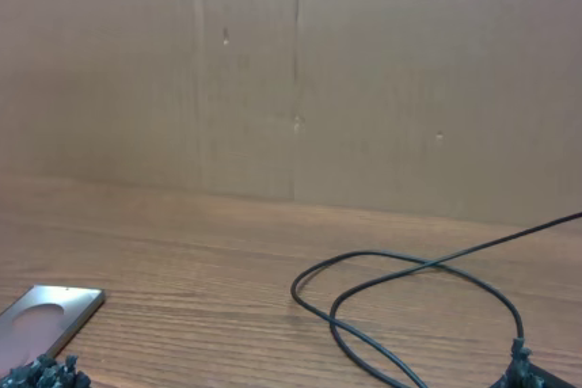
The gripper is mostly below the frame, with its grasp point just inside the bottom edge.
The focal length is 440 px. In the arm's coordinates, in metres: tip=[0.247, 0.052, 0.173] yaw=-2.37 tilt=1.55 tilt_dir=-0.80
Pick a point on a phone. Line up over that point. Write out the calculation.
Phone: at (30, 331)
Spot straight below the gripper: below the picture
Offset right in the picture ≈ -0.223 m
Offset up in the picture ≈ 0.224 m
Picture right, in the arm's axes = (cos(yaw), sin(yaw)) = (cos(-2.37), sin(-2.37)) = (-0.717, -0.697)
Picture up, in the arm's axes = (-sin(yaw), cos(yaw)) = (0.697, -0.717)
Move = offset right * picture right + offset up * picture up = -0.223 * (-0.717, -0.697) + 0.224 * (0.697, -0.717) = (0.316, -0.005) m
New position = tip + move = (0.247, 0.052) + (0.316, -0.005) = (0.563, 0.047) m
Distance to move = sqrt(0.316^2 + (-0.005)^2) = 0.316 m
Lined up before moving (within 0.02 m)? 0.316 >= 0.02, so no
